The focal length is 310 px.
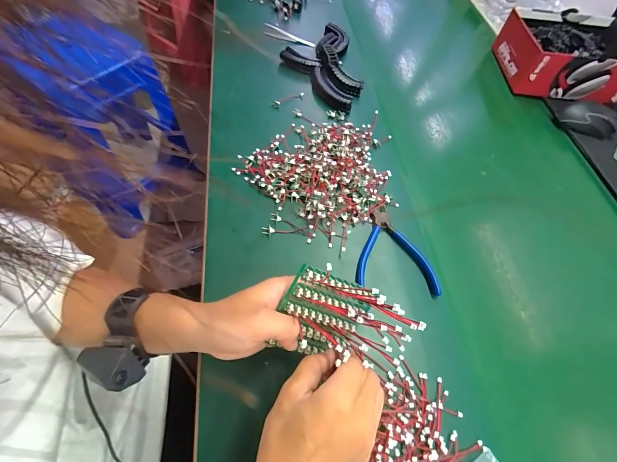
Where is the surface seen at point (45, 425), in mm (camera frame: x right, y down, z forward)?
(-253, 187, 305)

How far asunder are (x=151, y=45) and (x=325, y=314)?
178.7cm

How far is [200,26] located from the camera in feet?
4.773

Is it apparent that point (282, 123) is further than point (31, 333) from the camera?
Yes

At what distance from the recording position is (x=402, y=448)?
306 millimetres

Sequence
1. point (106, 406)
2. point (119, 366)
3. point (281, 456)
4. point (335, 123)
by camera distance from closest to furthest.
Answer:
1. point (281, 456)
2. point (119, 366)
3. point (106, 406)
4. point (335, 123)

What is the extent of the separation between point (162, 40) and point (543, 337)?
1.843 metres

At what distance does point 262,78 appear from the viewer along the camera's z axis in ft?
1.991

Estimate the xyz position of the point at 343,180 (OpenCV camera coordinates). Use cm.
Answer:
(5.1, -7.5, 45.9)

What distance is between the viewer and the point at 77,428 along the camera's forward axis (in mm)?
352

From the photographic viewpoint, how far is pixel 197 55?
153.0 centimetres

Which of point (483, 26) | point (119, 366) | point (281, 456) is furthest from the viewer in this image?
point (483, 26)

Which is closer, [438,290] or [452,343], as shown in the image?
[438,290]

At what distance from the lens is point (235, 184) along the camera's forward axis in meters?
0.454

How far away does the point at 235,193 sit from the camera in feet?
1.461

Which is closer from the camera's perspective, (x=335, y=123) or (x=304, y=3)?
(x=335, y=123)

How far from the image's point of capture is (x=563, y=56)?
61.2cm

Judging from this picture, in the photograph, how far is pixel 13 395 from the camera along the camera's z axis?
28.4 centimetres

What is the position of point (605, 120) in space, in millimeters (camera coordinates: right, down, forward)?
(597, -223, 627)

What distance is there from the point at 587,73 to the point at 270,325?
32.26 inches

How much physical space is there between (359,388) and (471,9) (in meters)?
1.098

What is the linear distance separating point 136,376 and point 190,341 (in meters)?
0.062

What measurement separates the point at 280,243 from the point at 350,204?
0.113 m
